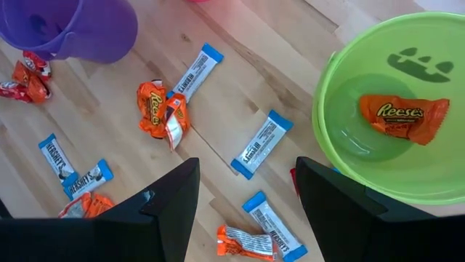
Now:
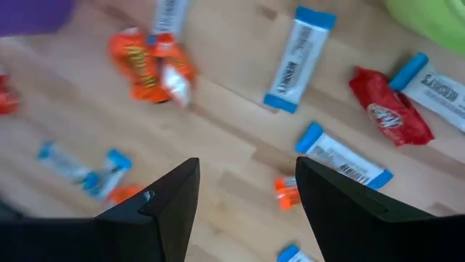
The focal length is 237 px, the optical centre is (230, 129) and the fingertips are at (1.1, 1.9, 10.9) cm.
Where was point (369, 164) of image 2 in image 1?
[291, 236]
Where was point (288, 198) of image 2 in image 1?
[224, 245]
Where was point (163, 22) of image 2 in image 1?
[183, 86]
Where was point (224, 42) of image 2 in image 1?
[217, 114]
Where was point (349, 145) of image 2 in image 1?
[280, 217]
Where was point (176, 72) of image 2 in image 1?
[177, 121]
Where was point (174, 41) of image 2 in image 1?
[183, 101]
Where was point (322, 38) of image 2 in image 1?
[281, 135]
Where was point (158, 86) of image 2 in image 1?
[161, 126]
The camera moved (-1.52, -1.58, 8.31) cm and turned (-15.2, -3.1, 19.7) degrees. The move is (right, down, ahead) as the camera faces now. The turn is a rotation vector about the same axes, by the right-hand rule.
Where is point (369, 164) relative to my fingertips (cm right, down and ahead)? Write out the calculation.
In image 1: (291, 236)
Lens distortion: small
Corrected for the turn = (291, 236) rotated by (15.2, 3.1, -19.7) degrees = (321, 142)
Parallax in x = 321 - 369 = -48 px
Pixels from centre = 321 - 230 = 91 px
Depth = (focal length × move right - pixels from centre × move ahead) / parallax = (237 × (-1.52) - 91 × 8.31) / (-48) = (-360.24 - 756.21) / (-48) = -1116.45 / (-48) = 23.3 cm
Right of the camera = (x - centre x) × depth / focal length = (369 - 230) × 23.3 / 237 = 13.7 cm
Down from the camera = (y - centre y) × depth / focal length = (164 - 129) × 23.3 / 237 = 3.4 cm
From the fingertips = (right, down, depth) - fingertips = (13.7, 3.4, 23.3) - (1.1, 1.9, 10.9) = (12.6, 1.5, 12.4) cm
Is that point where the fingertips would close? no
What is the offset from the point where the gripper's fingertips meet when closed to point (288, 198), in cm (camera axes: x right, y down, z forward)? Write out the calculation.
In image 1: (224, 245)
Lens distortion: small
Corrected for the turn = (224, 245) rotated by (15.2, 3.1, -19.7) degrees = (263, 170)
Parallax in y = 170 - 198 = -28 px
Pixels from centre = 170 - 129 = 41 px
Depth = (focal length × move down - pixels from centre × move ahead) / parallax = (237 × (-1.58) - 41 × 8.31) / (-28) = (-374.46 - 340.71) / (-28) = -715.17 / (-28) = 25.5 cm
Right of the camera = (x - centre x) × depth / focal length = (288 - 230) × 25.5 / 237 = 6.2 cm
Down from the camera = (y - centre y) × depth / focal length = (198 - 129) × 25.5 / 237 = 7.4 cm
From the fingertips = (right, down, depth) - fingertips = (6.2, 7.4, 25.5) - (1.1, 1.9, 10.9) = (5.1, 5.5, 14.6) cm
Is that point where the fingertips would close? no
